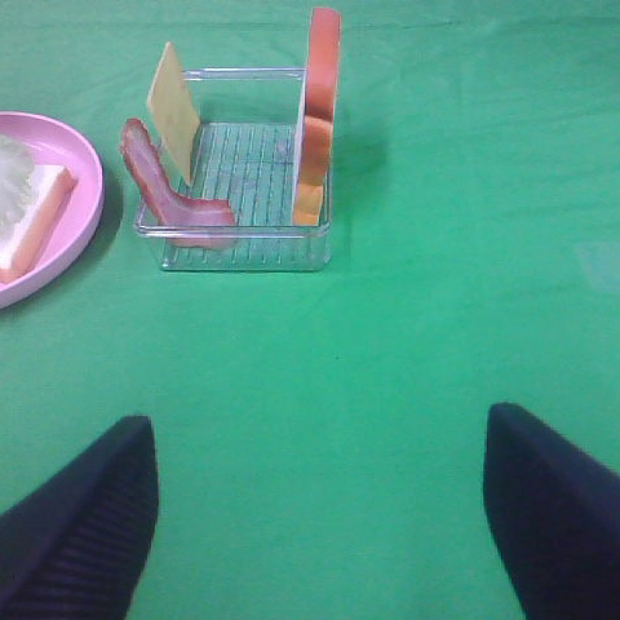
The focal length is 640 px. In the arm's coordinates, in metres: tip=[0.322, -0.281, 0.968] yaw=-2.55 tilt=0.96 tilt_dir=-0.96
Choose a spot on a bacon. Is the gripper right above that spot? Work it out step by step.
Bacon: pixel (176, 209)
Spot straight below the gripper: below the image
Error right in the image ≈ -0.099 m
Error up in the image ≈ 0.272 m
Image right, in the arm's axes = (cos(yaw), sin(yaw)) = (cos(-2.55), sin(-2.55)) = (-0.830, -0.558)
Image up, in the arm's axes = (-sin(yaw), cos(yaw)) = (0.558, -0.830)
Move = error right × image right + error up × image up = -0.099 × (-0.830, -0.558) + 0.272 × (0.558, -0.830) = (0.234, -0.171) m
New position = tip + move = (0.322, -0.281) + (0.234, -0.171) = (0.556, -0.452) m
Distance to move = √(0.234² + (-0.171)²) = 0.290 m
Lined up (within 0.02 m)? 0.290 ≥ 0.02, so no
